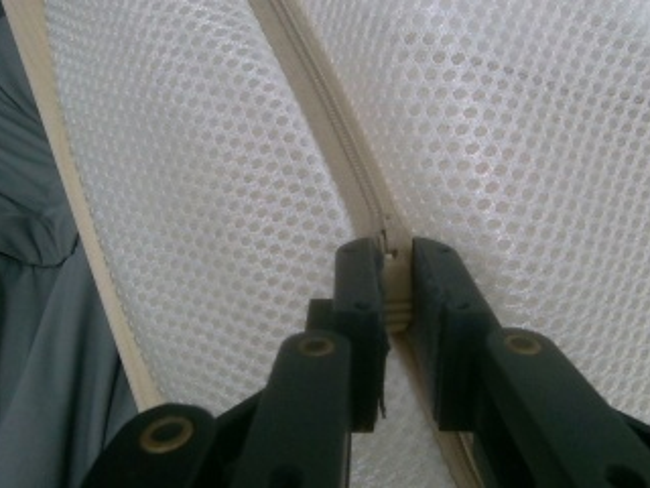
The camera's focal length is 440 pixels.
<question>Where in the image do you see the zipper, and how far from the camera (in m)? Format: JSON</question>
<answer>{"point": [328, 123], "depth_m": 0.106}</answer>
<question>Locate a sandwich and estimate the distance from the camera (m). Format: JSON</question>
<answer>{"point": null, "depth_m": null}</answer>
